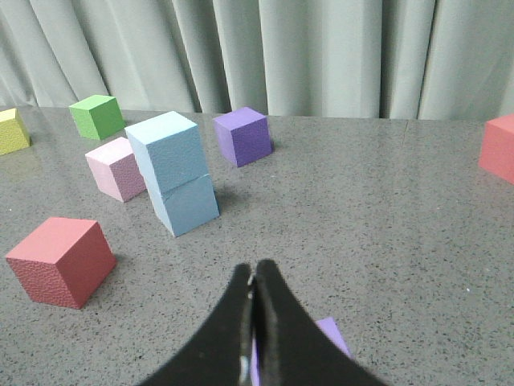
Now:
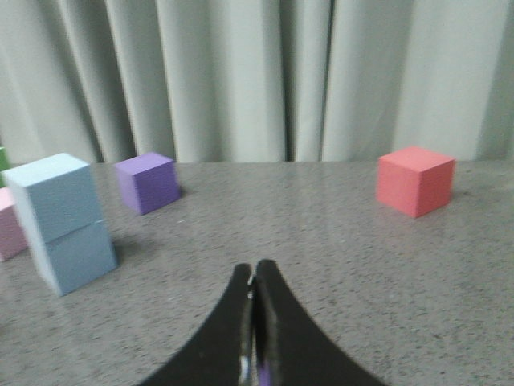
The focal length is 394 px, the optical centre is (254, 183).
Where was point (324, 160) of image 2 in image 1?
[421, 118]
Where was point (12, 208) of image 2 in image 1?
[130, 157]
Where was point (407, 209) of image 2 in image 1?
[513, 179]
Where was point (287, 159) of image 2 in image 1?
[380, 115]
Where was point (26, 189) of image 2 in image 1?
[145, 146]
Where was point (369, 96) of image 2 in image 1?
[481, 49]
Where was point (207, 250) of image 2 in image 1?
[300, 206]
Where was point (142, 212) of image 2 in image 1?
[238, 165]
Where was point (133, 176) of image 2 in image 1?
[231, 131]
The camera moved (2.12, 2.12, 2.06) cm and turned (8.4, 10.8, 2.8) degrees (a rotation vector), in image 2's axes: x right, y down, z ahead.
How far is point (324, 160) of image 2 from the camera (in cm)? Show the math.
Same point in image 1: (421, 118)
Lens distortion: small
With the camera's turn undone = (421, 118) rotated by (-8.4, -10.8, -2.8) degrees = (336, 173)
Parallax in y = 173 - 160 = 13 px
Pixels from centre = 173 - 183 = -10 px
Depth = (focal length · move down - pixels from centre · move ahead) / parallax = (394 · 2.12 - (-10) · 2.06) / 13 = (835.28 - (-20.6)) / 13 = 855.88 / 13 = 65.8 cm
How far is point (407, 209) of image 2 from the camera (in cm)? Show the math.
Same point in image 1: (513, 179)
Lens distortion: small
With the camera's turn undone = (513, 179) rotated by (-8.4, -10.8, -2.8) degrees = (420, 225)
Parallax in y = 225 - 209 = 16 px
Pixels from centre = 225 - 183 = 42 px
Depth = (focal length · move down - pixels from centre · move ahead) / parallax = (394 · 2.12 - 42 · 2.06) / 16 = (835.28 - 86.52) / 16 = 748.76 / 16 = 46.8 cm
